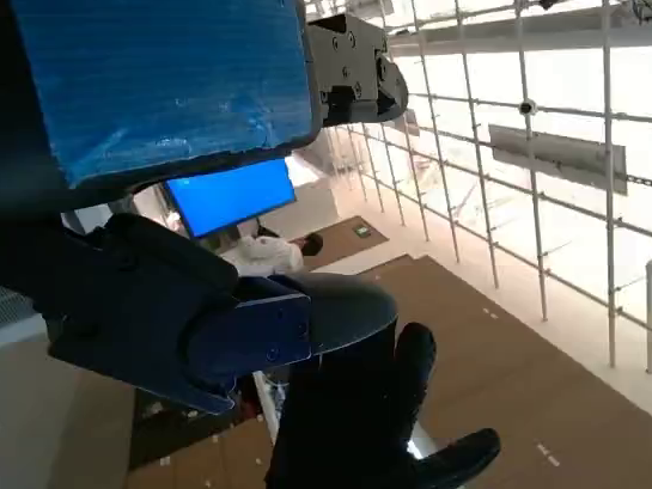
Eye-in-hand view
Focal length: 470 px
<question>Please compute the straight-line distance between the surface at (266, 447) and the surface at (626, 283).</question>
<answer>2.28 m</answer>
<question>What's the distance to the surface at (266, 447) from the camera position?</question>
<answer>2.50 m</answer>
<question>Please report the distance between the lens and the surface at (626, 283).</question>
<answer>2.78 m</answer>
